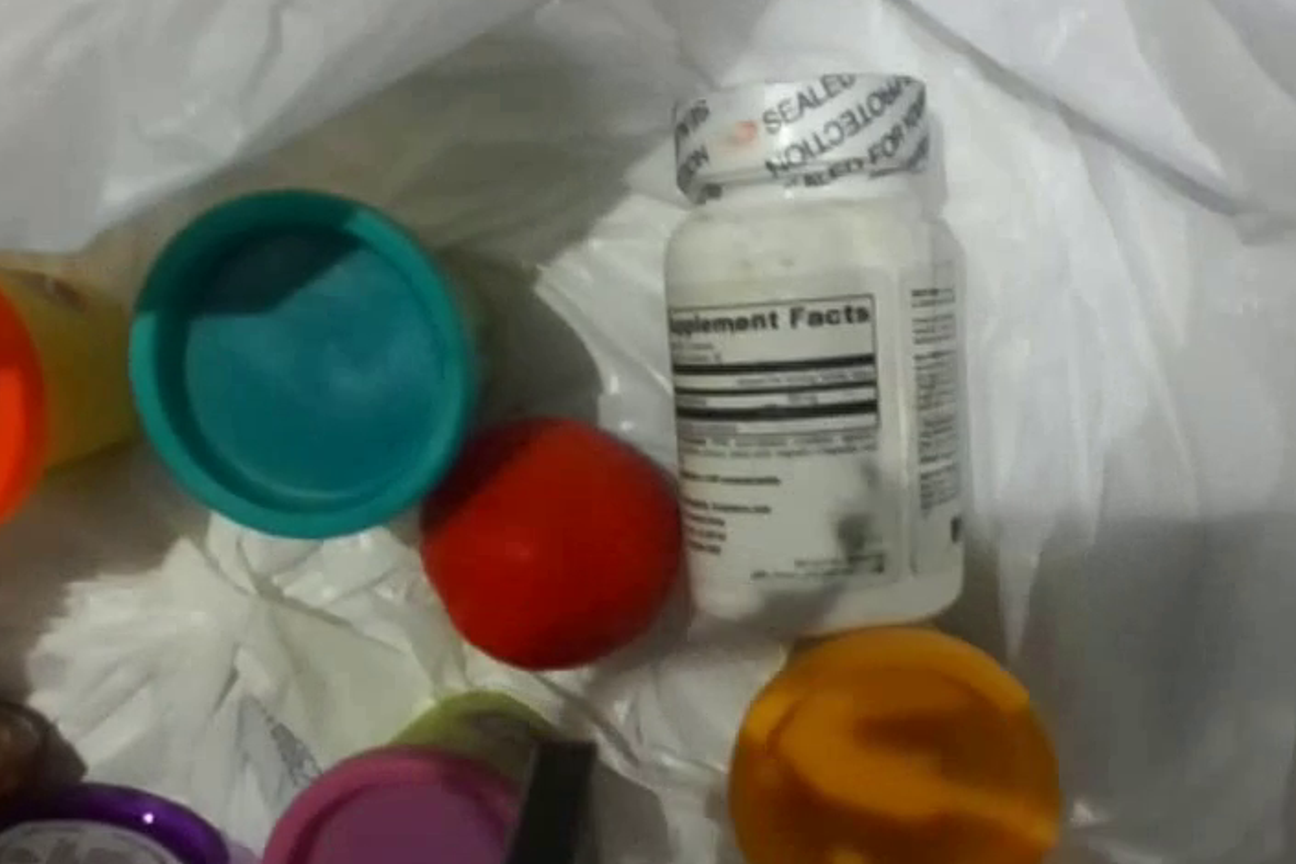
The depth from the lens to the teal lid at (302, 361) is 200 millimetres.
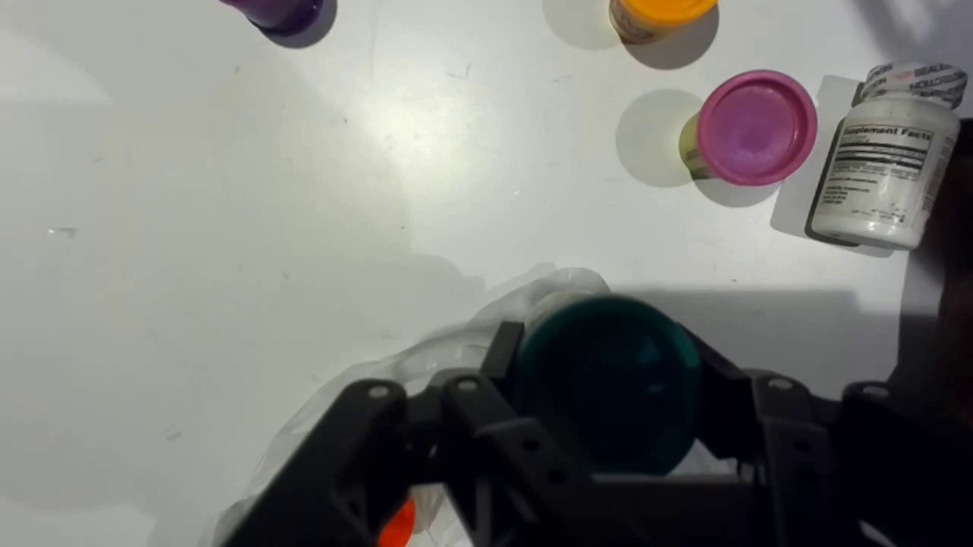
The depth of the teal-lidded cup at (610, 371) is 151 millimetres.
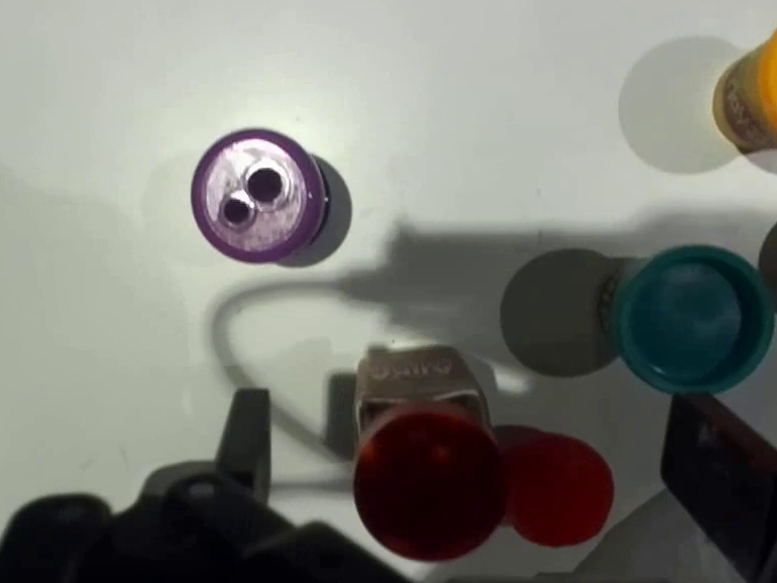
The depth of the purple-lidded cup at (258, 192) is 247 millimetres.
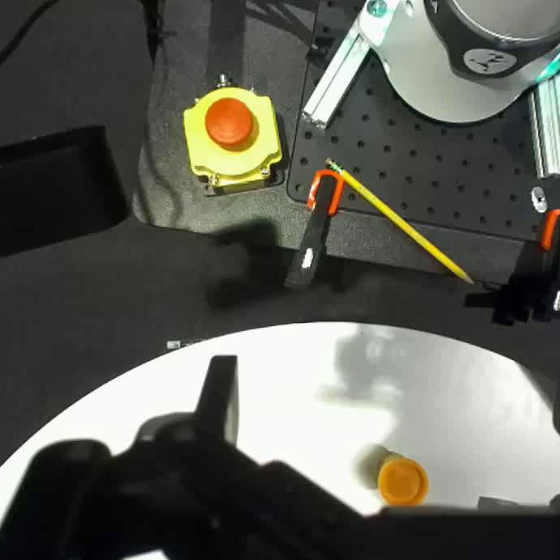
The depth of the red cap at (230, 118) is 534 millimetres.
